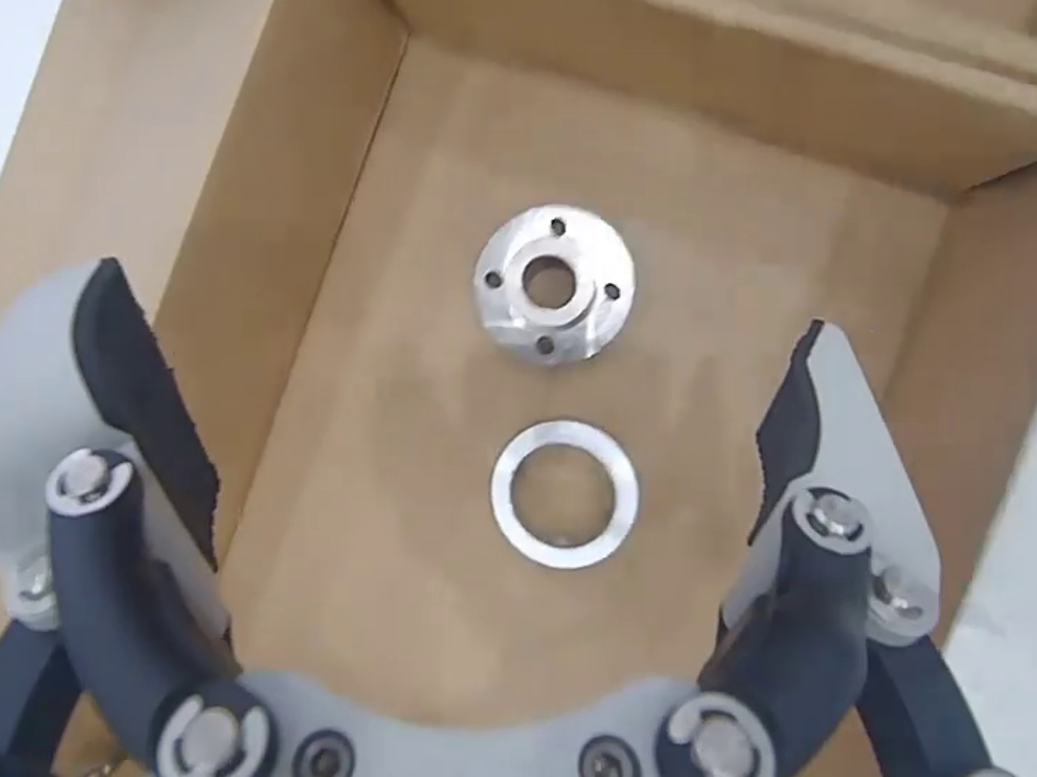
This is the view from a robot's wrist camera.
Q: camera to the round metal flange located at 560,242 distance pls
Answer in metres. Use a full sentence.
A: Seen from the camera, the round metal flange located at 560,242 lies at a depth of 0.221 metres.
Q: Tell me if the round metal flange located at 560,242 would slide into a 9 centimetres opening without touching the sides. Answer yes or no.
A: Yes
